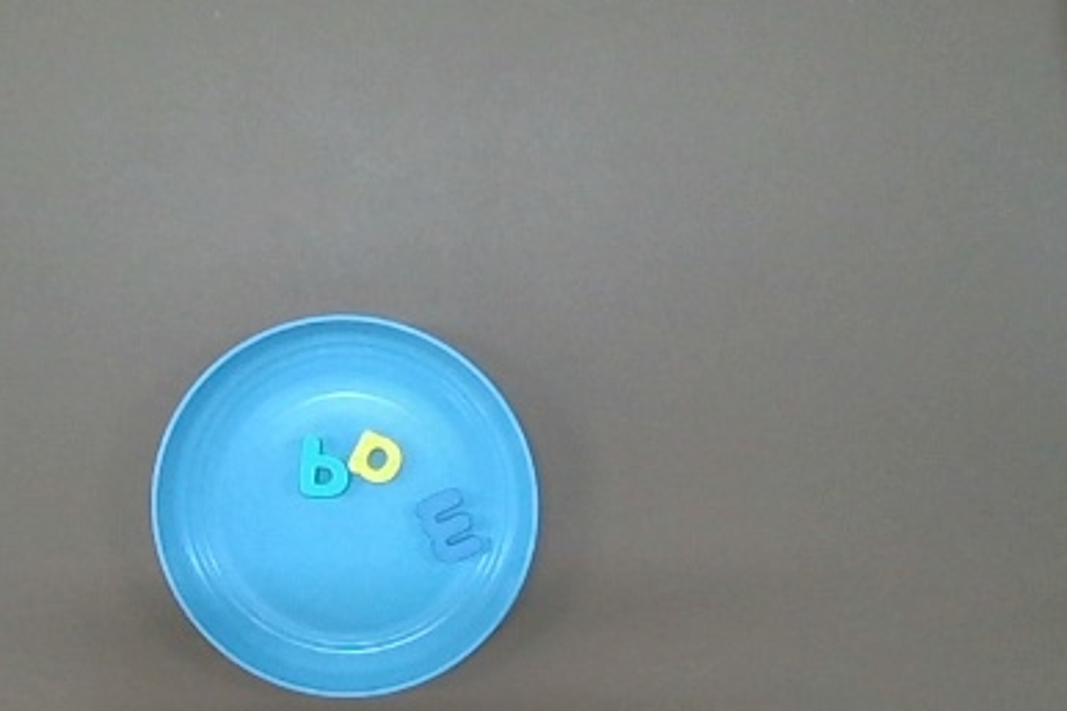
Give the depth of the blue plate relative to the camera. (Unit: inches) 22.4
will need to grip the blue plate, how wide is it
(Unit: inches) 7.7
